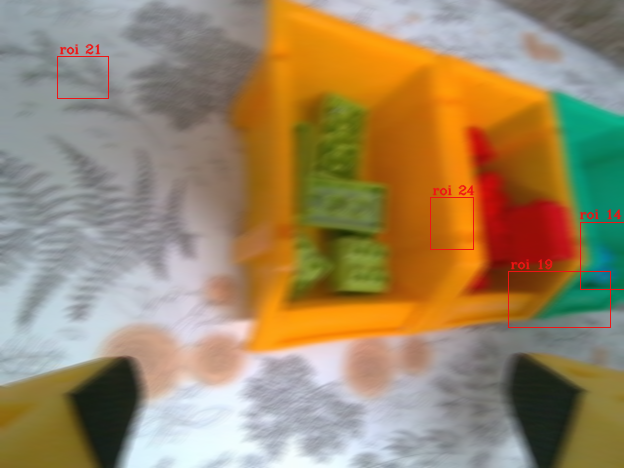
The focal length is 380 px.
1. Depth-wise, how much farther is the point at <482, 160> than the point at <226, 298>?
From the camera, the point at <482, 160> is more distant than the point at <226, 298> by 10.2 cm.
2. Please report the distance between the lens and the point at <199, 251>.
Judging by eye, the point at <199, 251> is 22.6 cm from the camera.
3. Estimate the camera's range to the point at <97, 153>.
The distance between the camera and the point at <97, 153> comes out to 21.1 cm.
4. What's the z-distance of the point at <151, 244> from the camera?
From where the picture was taken, the point at <151, 244> is about 21.5 cm away.
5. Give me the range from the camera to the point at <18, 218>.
In camera coordinates, the point at <18, 218> has a depth of 18.8 cm.
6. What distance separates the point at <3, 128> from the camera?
The distance between the camera and the point at <3, 128> comes out to 19.3 cm.
